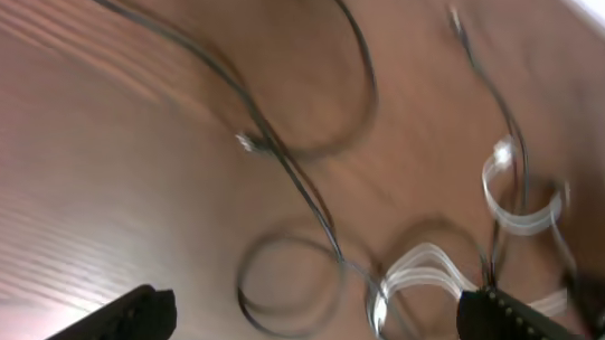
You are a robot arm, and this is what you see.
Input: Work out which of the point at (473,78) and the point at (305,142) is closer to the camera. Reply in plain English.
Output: Going with the point at (305,142).
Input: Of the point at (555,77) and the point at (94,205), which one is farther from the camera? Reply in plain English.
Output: I think the point at (555,77).
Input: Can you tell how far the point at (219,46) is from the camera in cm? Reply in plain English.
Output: Maybe 33.0 centimetres.
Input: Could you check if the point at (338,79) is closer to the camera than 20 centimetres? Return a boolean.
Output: False
